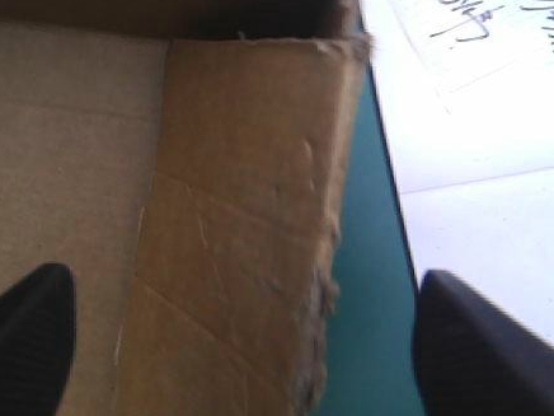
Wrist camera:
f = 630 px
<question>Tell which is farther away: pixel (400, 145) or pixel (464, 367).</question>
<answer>Pixel (400, 145).</answer>
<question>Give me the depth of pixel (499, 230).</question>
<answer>25.2 centimeters.</answer>
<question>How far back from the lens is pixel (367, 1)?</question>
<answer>25.3 centimeters.</answer>
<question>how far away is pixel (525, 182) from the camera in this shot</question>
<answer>25.3 centimeters.</answer>
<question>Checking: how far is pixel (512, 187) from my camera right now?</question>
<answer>25.3 centimeters.</answer>
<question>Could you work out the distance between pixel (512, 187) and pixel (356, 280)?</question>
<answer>7.1 centimeters.</answer>
